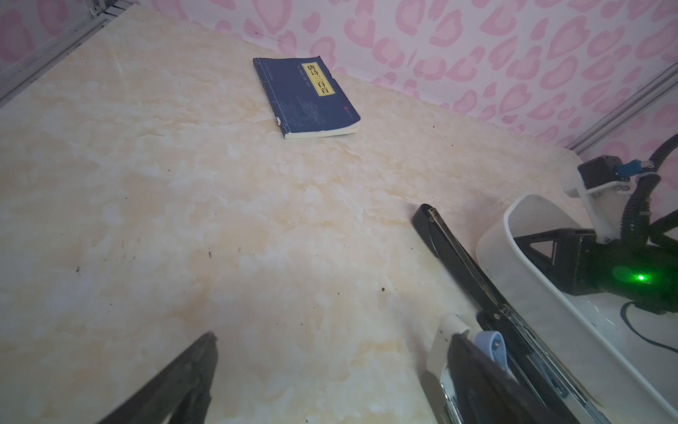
Q: fingertip offset to the blue booklet in gripper frame, in mm? Answer in JSON. Use signs: + is right and down and forward.
Answer: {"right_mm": -20, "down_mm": -51, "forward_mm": 349}
